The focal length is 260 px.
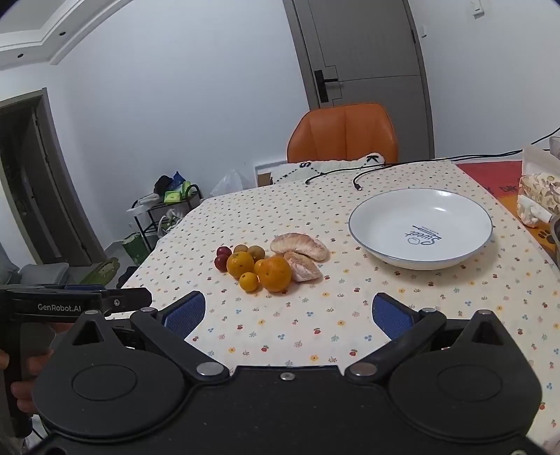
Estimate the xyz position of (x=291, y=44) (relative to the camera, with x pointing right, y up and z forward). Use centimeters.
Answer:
(2.1, 125.9, 143.8)

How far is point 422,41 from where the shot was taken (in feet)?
4.019

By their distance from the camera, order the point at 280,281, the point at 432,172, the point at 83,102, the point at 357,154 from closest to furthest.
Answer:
the point at 280,281
the point at 432,172
the point at 357,154
the point at 83,102

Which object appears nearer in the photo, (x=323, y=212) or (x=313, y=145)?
(x=323, y=212)

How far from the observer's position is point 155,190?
6.353 feet

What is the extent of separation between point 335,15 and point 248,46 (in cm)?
63.9

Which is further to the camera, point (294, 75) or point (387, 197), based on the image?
point (294, 75)

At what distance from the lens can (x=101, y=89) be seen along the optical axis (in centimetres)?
163.9

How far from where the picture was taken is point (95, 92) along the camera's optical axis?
65.15 inches

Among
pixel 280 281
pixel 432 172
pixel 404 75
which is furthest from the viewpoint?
pixel 404 75

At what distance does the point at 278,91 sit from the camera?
5.296ft

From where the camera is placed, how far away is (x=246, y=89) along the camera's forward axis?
63.98 inches

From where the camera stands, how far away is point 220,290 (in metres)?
0.344

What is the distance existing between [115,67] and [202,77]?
0.903 meters

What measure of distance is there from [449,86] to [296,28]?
104.4cm

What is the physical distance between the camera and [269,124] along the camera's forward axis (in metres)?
1.737

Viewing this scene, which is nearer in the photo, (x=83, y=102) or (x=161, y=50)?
(x=161, y=50)

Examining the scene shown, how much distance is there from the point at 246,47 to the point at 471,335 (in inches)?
76.88

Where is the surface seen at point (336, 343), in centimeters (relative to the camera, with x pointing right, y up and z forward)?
(4.6, -10.5, 23.0)

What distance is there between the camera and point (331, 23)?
131.8 centimetres

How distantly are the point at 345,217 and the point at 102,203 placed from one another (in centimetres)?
271.0

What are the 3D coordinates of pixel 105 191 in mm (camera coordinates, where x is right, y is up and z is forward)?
(-1823, 408, 2143)

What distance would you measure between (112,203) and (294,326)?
2.657 m
